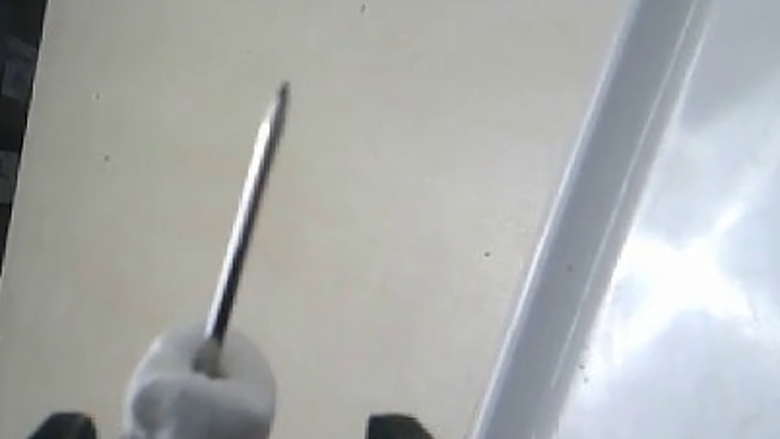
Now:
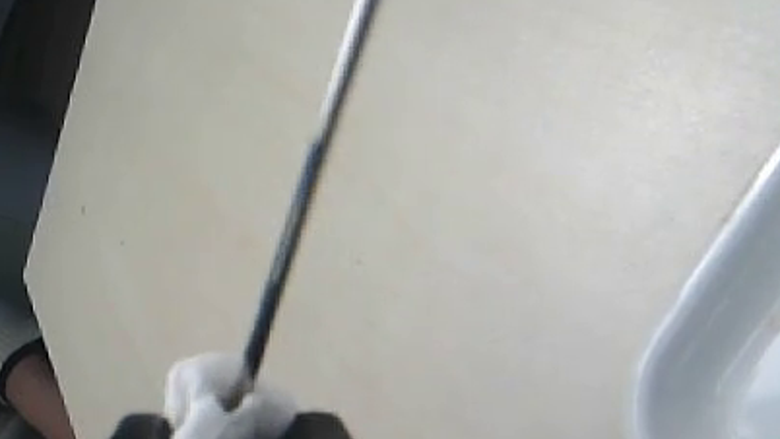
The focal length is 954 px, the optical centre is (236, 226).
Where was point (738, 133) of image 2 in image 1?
[471, 365]
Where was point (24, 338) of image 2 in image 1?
out of view
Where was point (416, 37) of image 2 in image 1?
[253, 287]
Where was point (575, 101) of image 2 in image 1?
[366, 341]
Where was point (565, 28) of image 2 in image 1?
[353, 280]
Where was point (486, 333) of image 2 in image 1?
out of view
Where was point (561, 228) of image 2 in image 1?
out of view
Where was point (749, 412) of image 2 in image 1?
out of view
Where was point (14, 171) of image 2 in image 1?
out of view
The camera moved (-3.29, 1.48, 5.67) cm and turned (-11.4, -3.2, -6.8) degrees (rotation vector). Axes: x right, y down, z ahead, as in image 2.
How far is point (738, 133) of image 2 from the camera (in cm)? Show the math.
In image 1: (471, 365)
Lens distortion: small
Corrected for the turn = (471, 365) rotated by (11.4, 3.2, 6.8) degrees = (518, 205)
Parallax in x = 518 − 738 = -220 px
Pixels from centre = 518 − 236 = 282 px
Depth = (focal length × move right − pixels from centre × move ahead) / parallax = (954 × (-3.29) − 282 × 5.67) / (-220) = (-3138.66 − 1598.94) / (-220) = -4737.6 / (-220) = 21.5 cm
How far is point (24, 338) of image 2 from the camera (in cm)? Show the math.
In image 1: out of view, so can't triangulate
Estimated depth ≈ 111.8 cm
